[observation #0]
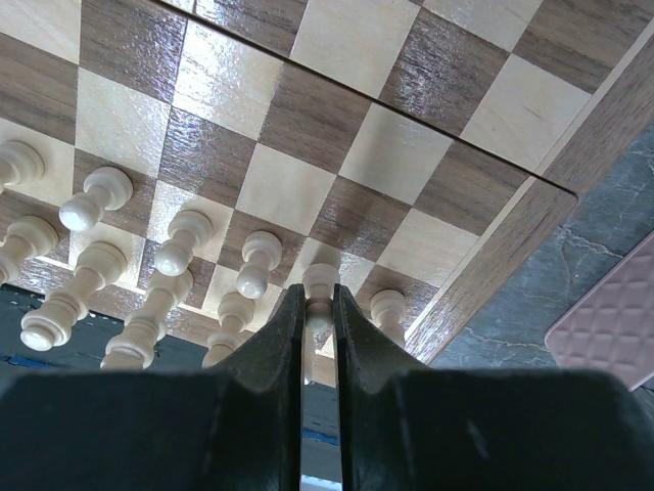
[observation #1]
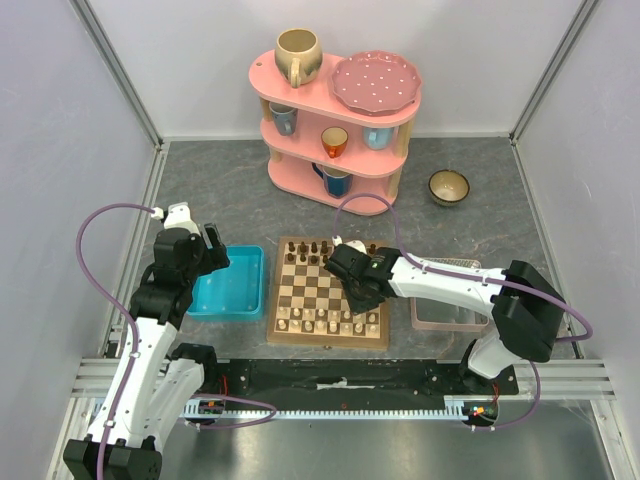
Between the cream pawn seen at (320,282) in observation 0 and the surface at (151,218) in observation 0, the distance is 7.3 centimetres.
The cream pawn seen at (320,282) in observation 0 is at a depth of 16.2 centimetres.
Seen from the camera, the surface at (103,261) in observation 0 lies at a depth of 16.3 centimetres.
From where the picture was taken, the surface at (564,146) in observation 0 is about 13.4 centimetres away.
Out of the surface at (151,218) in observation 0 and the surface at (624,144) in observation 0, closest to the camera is the surface at (624,144) in observation 0.
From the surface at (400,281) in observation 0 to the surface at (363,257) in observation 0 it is 2.0 centimetres.
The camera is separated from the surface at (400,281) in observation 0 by 17.1 centimetres.
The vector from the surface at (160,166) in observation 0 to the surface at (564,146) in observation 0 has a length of 14.2 centimetres.
